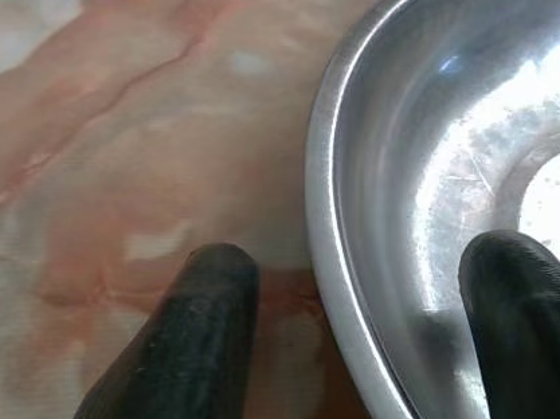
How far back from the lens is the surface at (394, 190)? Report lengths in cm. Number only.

13.0

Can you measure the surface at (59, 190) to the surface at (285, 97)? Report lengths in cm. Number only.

6.6

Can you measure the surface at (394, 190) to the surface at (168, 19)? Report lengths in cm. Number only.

10.1

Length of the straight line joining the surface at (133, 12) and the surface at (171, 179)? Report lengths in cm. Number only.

7.4

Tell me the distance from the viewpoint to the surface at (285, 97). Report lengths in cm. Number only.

16.2

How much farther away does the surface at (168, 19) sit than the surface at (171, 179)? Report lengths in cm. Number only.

4.1

